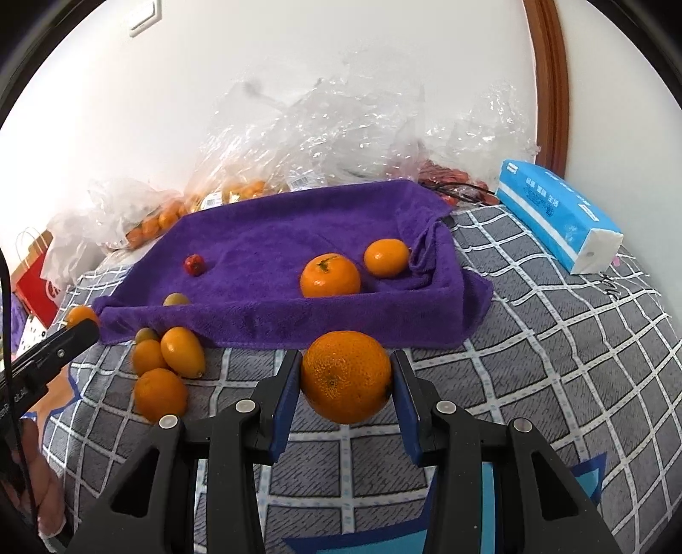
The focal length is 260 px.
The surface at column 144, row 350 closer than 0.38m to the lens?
yes
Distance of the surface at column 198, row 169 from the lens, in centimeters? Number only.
37.0
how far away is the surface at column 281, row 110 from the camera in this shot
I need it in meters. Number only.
0.337
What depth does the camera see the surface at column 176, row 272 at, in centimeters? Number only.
27.0
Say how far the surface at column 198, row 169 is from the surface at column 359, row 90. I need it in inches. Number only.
12.3
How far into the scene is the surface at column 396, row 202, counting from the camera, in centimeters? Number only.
29.6
